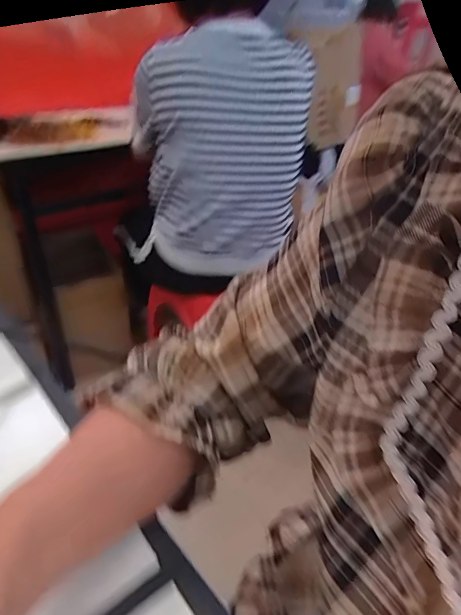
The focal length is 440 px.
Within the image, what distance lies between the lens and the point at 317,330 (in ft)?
0.823

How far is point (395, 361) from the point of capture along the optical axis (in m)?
0.209

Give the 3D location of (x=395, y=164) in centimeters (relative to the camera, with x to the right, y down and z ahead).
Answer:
(8.0, -6.9, 21.2)

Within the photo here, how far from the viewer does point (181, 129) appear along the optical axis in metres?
0.842

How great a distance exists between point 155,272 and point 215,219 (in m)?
0.290

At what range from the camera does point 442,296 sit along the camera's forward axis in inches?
7.76

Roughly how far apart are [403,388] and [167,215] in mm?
852

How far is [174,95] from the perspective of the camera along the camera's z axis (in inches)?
33.23

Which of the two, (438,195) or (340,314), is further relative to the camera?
(340,314)

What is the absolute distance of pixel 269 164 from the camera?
0.923 meters

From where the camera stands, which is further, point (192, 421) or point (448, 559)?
point (192, 421)

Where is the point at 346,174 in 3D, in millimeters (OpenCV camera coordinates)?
(57, -65, 214)

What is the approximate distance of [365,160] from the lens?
0.210 meters

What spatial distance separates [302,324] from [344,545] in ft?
0.396

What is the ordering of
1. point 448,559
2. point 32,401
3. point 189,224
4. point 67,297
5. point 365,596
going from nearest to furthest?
point 448,559 → point 365,596 → point 32,401 → point 189,224 → point 67,297

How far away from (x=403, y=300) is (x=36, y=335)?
1257 mm

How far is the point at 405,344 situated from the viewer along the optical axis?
208 millimetres

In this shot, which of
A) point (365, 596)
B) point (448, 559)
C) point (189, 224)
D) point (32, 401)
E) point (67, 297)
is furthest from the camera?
point (67, 297)

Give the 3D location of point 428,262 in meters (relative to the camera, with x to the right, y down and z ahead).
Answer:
(0.088, -0.020, 0.195)

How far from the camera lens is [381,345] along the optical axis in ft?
0.708

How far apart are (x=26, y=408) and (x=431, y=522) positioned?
299 millimetres

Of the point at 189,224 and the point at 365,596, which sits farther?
the point at 189,224

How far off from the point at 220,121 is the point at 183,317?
2.079ft
